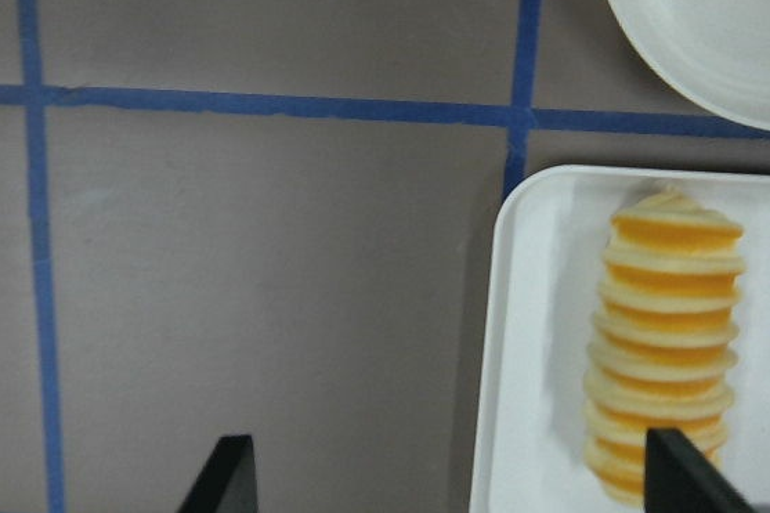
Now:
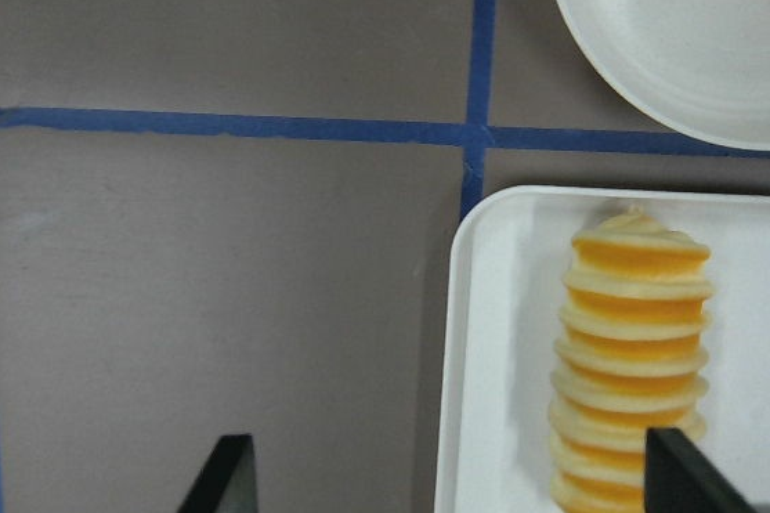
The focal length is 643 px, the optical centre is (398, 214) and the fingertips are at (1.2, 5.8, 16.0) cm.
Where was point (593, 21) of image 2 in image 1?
[636, 7]
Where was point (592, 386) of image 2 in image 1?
[627, 356]
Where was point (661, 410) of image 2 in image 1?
[692, 380]
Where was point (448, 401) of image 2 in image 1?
[488, 371]
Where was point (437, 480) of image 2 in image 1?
[476, 446]
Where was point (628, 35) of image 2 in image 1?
[669, 21]
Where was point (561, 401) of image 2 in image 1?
[597, 371]
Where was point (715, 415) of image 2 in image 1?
[742, 386]
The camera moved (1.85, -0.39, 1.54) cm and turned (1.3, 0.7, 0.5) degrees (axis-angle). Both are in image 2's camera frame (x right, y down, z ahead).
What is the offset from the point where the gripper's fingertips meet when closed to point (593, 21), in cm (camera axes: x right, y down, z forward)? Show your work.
Same point in image 1: (636, 7)
Lens distortion: small
With the camera's turn undone = (636, 7) rotated by (-1.3, -0.7, -0.5) degrees = (624, 22)
Disparity in x = 624 - 593 = 31 px
Pixels from centre = 624 - 398 = 226 px
Depth = (focal length * move right - pixels from centre * move ahead) / disparity = (643 * 1.85 - 226 * 1.54) / 31 = (1189.55 - 348.04) / 31 = 841.51 / 31 = 27.1 cm
Right of the camera = (x - centre x) * depth / focal length = (593 - 398) * 27.1 / 643 = 8.2 cm
Down from the camera = (y - centre y) * depth / focal length = (21 - 214) * 27.1 / 643 = -8.1 cm
From the fingertips = (right, down, depth) - fingertips = (8.2, -8.1, 27.1) - (1.2, 5.8, 16.0) = (7.0, -13.9, 11.1) cm
Between the fingers? no
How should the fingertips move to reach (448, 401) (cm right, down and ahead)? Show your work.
Same point in image 1: (488, 371)
Lens distortion: small
With the camera's turn undone = (488, 371) rotated by (-1.3, -0.7, -0.5) degrees = (482, 386)
Disparity in x = 482 - 448 = 34 px
Pixels from centre = 482 - 398 = 84 px
Depth = (focal length * move right - pixels from centre * move ahead) / disparity = (643 * 1.85 - 84 * 1.54) / 34 = (1189.55 - 129.36) / 34 = 1060.19 / 34 = 31.2 cm
Right of the camera = (x - centre x) * depth / focal length = (448 - 398) * 31.2 / 643 = 2.4 cm
Down from the camera = (y - centre y) * depth / focal length = (401 - 214) * 31.2 / 643 = 9.1 cm
From the fingertips = (right, down, depth) - fingertips = (2.4, 9.1, 31.2) - (1.2, 5.8, 16.0) = (1.2, 3.3, 15.2) cm
Between the fingers? no
